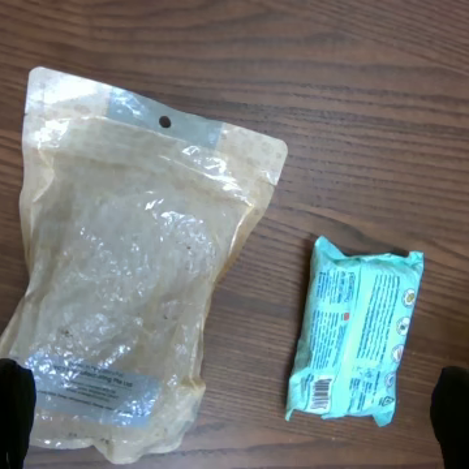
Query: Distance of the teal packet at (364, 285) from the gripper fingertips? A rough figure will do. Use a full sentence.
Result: The straight-line distance between the gripper tips and the teal packet at (364, 285) is 20 centimeters.
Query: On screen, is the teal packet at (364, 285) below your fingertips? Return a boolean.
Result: False.
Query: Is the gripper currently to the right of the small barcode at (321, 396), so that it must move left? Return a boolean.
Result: false
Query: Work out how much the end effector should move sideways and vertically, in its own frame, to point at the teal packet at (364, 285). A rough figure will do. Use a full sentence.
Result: To line the gripper up with the teal packet at (364, 285) in its own frame, it should move 9 centimeters to the right and 8 centimeters down.
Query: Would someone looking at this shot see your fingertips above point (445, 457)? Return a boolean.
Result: True.
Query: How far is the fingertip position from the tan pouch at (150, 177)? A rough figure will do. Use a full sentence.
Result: Measured at the fingertips, my distance to the tan pouch at (150, 177) is 17 centimeters.
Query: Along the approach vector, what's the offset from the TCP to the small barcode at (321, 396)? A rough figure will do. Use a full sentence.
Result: Measured along the approach axis, the fingertips are short of the small barcode at (321, 396) by 14 centimeters.
